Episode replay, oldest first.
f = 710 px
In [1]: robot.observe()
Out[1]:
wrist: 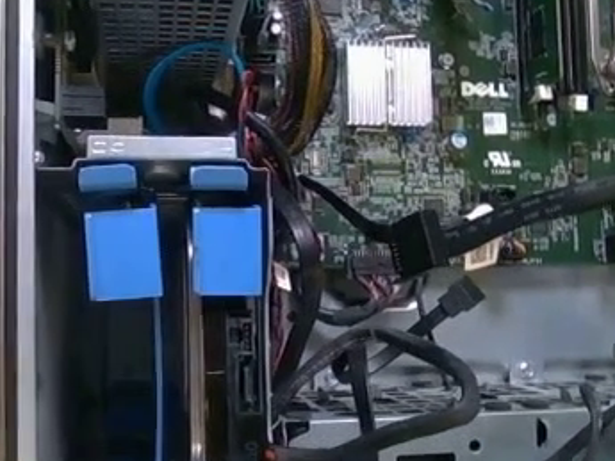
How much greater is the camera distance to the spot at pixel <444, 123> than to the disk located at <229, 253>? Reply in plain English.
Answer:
16.1 centimeters behind.
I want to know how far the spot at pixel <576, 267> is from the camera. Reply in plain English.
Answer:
Its depth is about 39.3 centimeters.
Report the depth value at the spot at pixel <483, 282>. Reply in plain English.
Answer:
It's 38.2 centimeters away.
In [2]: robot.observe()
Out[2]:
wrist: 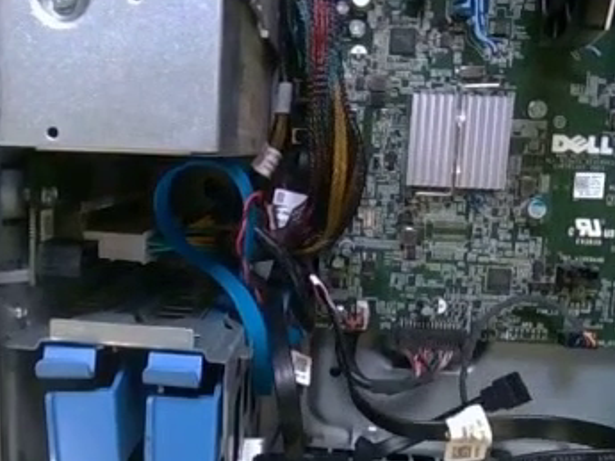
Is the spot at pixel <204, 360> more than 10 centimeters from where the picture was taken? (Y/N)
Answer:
Y
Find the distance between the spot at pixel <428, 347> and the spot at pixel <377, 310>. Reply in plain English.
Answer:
Roughly 2.9 centimeters.
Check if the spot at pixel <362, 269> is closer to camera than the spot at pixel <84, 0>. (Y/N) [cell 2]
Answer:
N
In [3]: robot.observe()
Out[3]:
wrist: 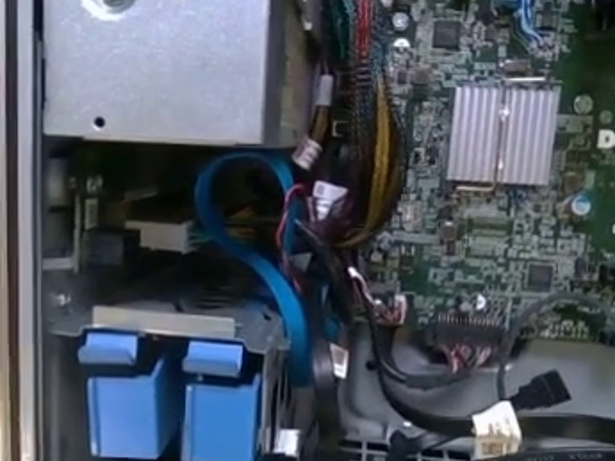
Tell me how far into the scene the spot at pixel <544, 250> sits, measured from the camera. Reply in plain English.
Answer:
32.9 centimeters or so.
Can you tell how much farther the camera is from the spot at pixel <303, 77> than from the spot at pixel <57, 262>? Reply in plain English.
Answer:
Roughly 5.6 centimeters.
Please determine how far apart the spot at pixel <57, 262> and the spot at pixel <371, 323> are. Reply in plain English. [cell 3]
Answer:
Around 16.9 centimeters, point to point.
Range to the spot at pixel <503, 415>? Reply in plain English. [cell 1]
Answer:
Estimated at 28.2 centimeters.
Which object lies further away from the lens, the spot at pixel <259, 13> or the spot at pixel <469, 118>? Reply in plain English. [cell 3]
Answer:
The spot at pixel <469, 118>, by depth.
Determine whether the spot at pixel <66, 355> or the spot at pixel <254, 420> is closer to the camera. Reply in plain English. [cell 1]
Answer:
Should be the spot at pixel <254, 420>.
